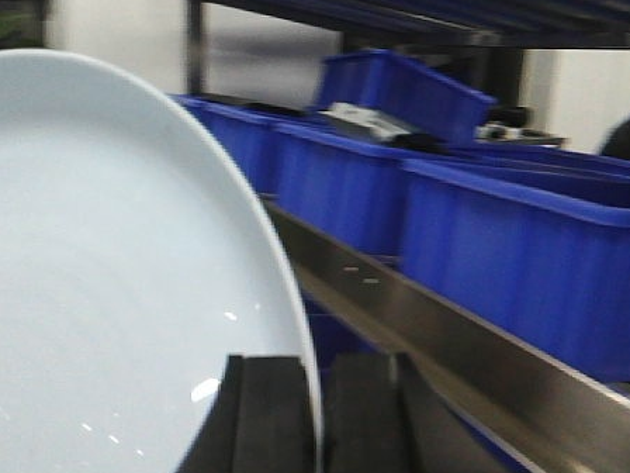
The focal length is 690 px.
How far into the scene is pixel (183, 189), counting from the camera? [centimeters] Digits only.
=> 17.2
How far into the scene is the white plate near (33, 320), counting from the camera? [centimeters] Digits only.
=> 18.0
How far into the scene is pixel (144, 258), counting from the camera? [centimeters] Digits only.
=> 17.6
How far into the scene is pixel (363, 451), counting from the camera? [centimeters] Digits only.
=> 9.1
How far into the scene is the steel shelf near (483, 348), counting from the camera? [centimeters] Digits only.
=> 73.2
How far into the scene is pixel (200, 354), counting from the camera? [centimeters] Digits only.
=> 16.9
